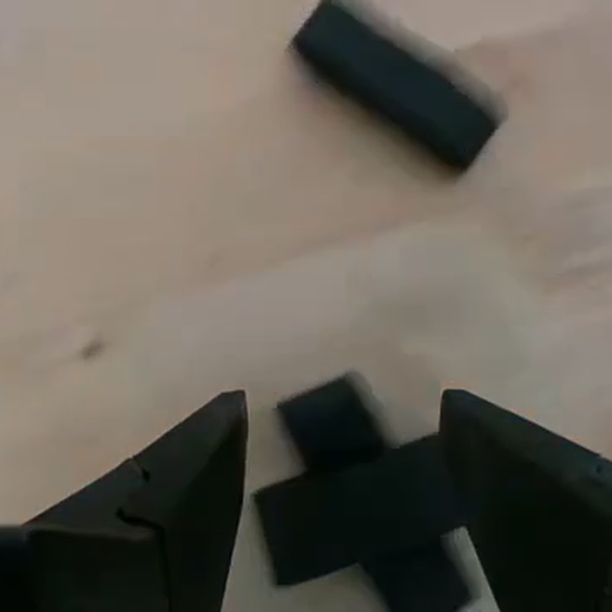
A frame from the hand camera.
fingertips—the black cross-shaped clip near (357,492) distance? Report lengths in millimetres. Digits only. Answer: 18
